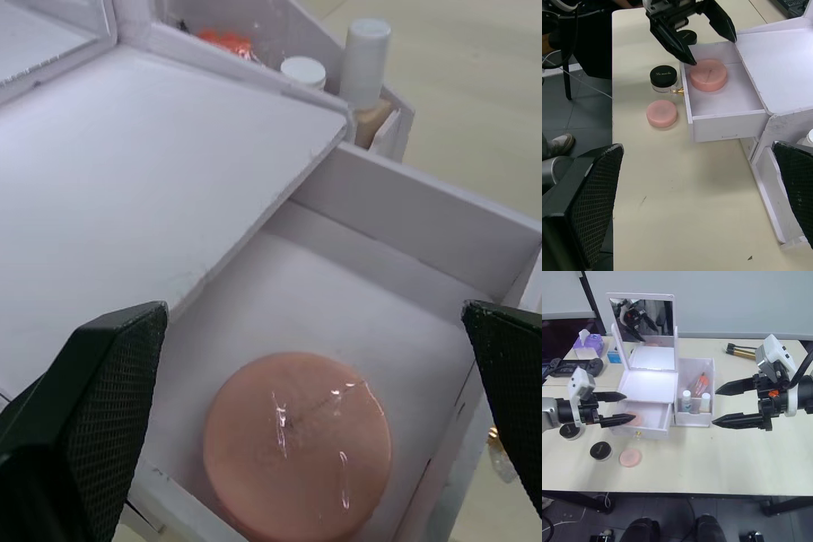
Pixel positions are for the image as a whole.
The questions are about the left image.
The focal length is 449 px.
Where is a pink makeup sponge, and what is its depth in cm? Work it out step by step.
Position in the image: (298, 441)
Endpoints: (203, 446), (391, 446)
Apparent size = 391 − 203 = 188 px
Physical size ≈ 5.1 cm
Depth = focal length × physical size ÷ apparent size = 449 × 5.1 ÷ 188 = 12.2 cm
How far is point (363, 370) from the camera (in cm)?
15.4
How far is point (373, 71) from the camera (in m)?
0.248
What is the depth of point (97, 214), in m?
0.136
